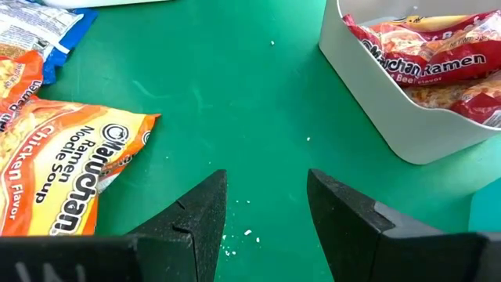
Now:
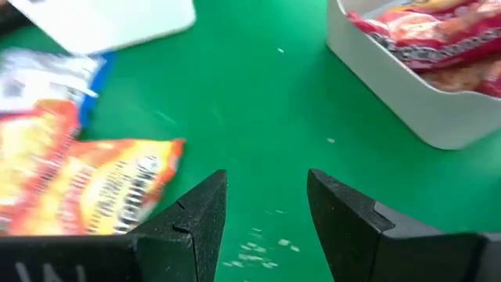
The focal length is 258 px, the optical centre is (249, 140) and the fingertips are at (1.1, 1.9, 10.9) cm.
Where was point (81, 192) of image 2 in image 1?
[36, 152]
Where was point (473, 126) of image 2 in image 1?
[442, 143]
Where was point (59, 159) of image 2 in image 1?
[14, 112]
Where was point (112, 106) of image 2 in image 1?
[82, 66]
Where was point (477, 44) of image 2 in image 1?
[457, 67]
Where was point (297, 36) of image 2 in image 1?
[290, 31]
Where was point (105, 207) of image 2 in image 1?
[61, 172]
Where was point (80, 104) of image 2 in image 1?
[47, 58]
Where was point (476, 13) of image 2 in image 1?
[461, 38]
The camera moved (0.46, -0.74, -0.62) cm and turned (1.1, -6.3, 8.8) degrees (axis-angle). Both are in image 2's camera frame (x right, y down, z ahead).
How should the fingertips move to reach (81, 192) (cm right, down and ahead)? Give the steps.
Match in image 1: (36, 152)
Lens distortion: small
Without the rotation = (36, 152) rotated by (-1.1, 6.3, -8.8) degrees = (84, 184)
Shift in y = 184 − 192 = -8 px, too small to triangulate
Depth ≈ 20.2 cm
Right of the camera ≈ -13.3 cm
Down from the camera ≈ 4.2 cm
From the fingertips = (right, down, depth) − fingertips = (-13.3, 4.2, 20.2) − (1.1, 1.9, 10.9) = (-14.4, 2.3, 9.3) cm
If I closed now, would that point be between the fingertips? no
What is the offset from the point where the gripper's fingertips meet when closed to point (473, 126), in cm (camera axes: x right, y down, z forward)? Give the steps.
Match in image 1: (442, 143)
Lens distortion: small
Without the rotation = (442, 143) rotated by (-1.1, 6.3, -8.8) degrees = (488, 114)
Shift in x = 488 − 473 = 15 px
Pixels from centre = 488 − 249 = 239 px
Depth = (focal length × move right − pixels from centre × move ahead) / shift = (258 × 0.46 − 239 × (-0.62)) / 15 = (118.68 − (-148.18)) / 15 = 266.86 / 15 = 17.8 cm
Right of the camera ≈ 15.7 cm
Down from the camera ≈ -0.9 cm
From the fingertips = (right, down, depth) − fingertips = (15.7, -0.9, 17.8) − (1.1, 1.9, 10.9) = (14.6, -2.8, 6.9) cm
If I closed now, would that point be between the fingertips? no
